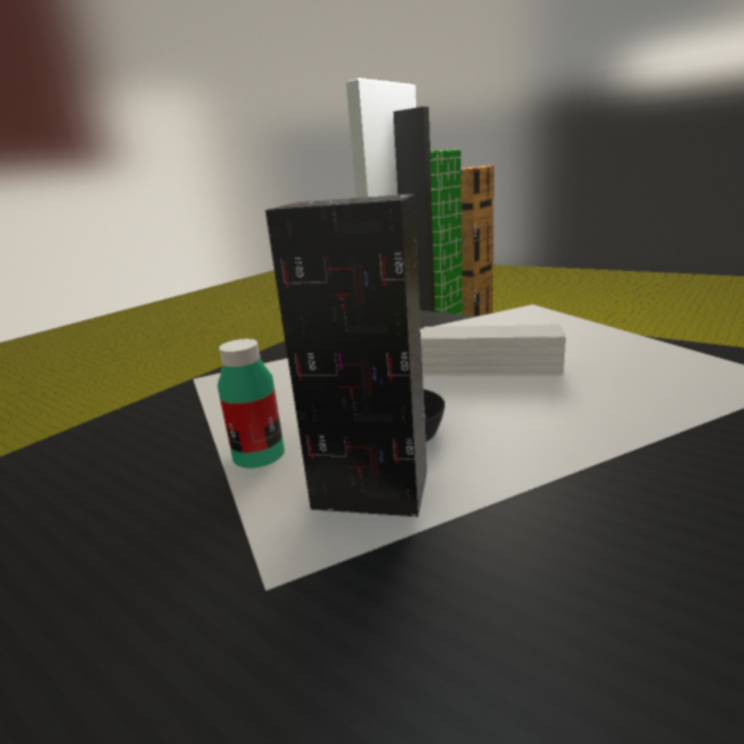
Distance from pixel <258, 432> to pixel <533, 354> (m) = 0.31
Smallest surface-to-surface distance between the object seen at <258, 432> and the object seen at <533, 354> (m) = 0.19
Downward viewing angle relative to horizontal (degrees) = 22
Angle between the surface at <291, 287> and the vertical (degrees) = 0
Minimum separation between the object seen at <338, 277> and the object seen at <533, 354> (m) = 0.20
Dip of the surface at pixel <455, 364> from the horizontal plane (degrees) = 90
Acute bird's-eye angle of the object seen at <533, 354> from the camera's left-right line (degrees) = 11
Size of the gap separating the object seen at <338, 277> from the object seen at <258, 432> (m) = 0.05
